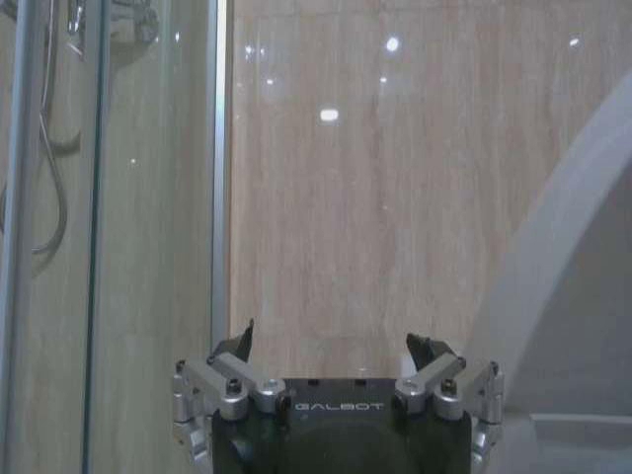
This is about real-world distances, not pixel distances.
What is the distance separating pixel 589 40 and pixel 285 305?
857mm

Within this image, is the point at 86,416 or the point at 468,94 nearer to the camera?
the point at 86,416

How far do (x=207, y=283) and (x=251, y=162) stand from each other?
0.24 m

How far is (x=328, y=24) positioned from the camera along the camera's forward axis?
799mm

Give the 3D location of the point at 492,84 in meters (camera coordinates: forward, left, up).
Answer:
(0.763, -0.416, 0.288)

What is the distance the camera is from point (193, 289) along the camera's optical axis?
0.66 meters

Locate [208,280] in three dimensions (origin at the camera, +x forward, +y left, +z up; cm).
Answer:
(72.3, 24.6, -6.1)

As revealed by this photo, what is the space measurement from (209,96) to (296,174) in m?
0.23

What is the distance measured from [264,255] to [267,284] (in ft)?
0.17

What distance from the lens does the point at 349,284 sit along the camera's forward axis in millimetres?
747

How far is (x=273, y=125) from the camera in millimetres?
787

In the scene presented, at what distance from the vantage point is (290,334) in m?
0.75

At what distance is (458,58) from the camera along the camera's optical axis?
77.3 centimetres

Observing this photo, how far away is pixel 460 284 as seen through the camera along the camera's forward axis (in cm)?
73.2

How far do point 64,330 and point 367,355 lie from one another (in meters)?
0.55

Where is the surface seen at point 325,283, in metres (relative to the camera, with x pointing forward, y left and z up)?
(0.750, -0.016, -0.069)

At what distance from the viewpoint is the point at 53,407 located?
0.38 metres

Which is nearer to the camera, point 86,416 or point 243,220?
point 86,416

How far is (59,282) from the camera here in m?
0.38

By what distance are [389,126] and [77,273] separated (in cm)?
64.4
